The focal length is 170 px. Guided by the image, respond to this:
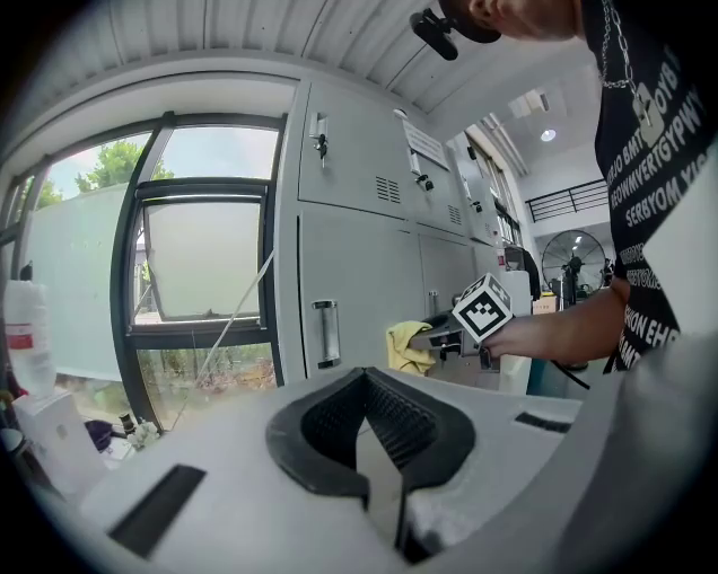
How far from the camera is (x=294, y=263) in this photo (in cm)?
26.8

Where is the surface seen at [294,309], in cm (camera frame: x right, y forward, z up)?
(-10.4, 26.3, -3.6)

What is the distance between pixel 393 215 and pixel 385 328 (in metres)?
0.26

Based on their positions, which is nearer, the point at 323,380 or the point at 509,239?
the point at 323,380

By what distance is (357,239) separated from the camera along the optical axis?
0.32 metres

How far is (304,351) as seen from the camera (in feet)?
0.86

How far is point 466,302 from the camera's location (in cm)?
22.6

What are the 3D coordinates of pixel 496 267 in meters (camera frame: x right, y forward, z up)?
(0.631, 0.658, 0.087)

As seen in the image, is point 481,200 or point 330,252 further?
point 481,200

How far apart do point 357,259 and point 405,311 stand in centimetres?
16.0

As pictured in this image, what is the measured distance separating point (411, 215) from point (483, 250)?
424 mm

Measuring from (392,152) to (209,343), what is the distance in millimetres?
1128

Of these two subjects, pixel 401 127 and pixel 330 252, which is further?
pixel 401 127

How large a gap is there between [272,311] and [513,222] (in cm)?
543.1

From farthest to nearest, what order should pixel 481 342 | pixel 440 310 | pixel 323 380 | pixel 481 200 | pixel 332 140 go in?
pixel 481 200
pixel 440 310
pixel 332 140
pixel 481 342
pixel 323 380

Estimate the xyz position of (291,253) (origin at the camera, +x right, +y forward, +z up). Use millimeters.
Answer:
(-111, 267, 56)

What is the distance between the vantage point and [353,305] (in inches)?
11.81

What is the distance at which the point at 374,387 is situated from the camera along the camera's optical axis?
9.3cm

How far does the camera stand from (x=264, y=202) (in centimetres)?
88.9

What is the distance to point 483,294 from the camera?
0.21 m

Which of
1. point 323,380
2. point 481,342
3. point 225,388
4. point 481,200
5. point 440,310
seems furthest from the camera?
point 225,388

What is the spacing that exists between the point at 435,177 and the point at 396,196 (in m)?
0.23

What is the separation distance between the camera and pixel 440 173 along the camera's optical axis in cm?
50.7
